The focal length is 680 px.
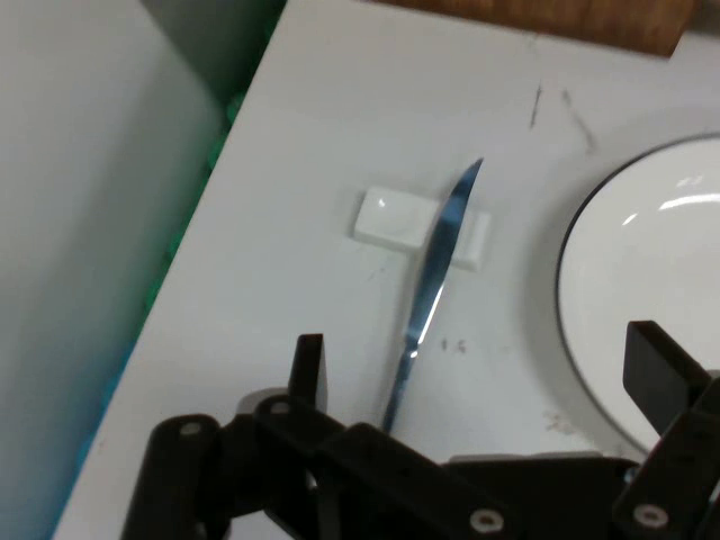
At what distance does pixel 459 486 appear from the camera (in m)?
0.099

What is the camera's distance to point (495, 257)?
38.3 centimetres

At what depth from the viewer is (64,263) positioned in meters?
0.521

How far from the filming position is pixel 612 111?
15.81 inches

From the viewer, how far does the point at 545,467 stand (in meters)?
0.113

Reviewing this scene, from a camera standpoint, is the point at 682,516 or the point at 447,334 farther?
the point at 447,334

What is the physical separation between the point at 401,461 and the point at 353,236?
29.2 centimetres

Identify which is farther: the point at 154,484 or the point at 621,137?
the point at 621,137

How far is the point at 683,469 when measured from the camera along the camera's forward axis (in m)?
0.101

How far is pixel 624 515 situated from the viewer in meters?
0.090

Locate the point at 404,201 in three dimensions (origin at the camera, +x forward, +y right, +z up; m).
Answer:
(0.387, 0.025, 0.038)

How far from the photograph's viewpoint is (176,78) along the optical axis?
1.981 feet

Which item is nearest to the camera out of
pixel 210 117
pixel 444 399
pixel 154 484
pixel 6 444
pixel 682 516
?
pixel 682 516

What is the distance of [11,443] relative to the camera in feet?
1.672

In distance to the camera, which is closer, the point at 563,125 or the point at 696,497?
the point at 696,497

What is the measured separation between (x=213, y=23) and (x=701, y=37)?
42.1cm

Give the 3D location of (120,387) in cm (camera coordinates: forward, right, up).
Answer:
(39.1, -13.7, -6.8)

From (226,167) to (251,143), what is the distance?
0.071 ft

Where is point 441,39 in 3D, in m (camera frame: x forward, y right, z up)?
(0.433, 0.051, 0.145)

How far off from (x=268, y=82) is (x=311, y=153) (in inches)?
2.41

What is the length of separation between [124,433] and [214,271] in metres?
0.103

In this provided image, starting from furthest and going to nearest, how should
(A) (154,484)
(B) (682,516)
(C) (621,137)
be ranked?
(C) (621,137)
(A) (154,484)
(B) (682,516)

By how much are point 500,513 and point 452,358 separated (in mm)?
280
